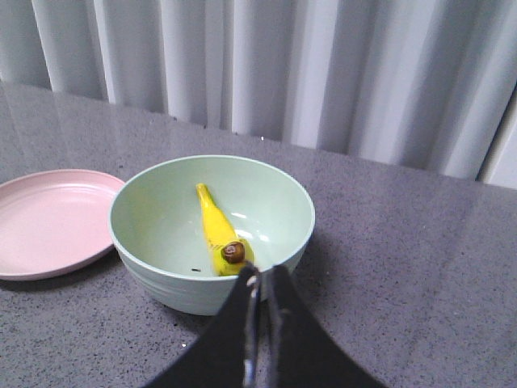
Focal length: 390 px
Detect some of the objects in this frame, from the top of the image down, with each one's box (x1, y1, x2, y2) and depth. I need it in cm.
light green bowl: [110, 155, 315, 315], 43.1 cm
pink plate: [0, 170, 124, 280], 48.4 cm
yellow banana: [196, 183, 254, 276], 30.1 cm

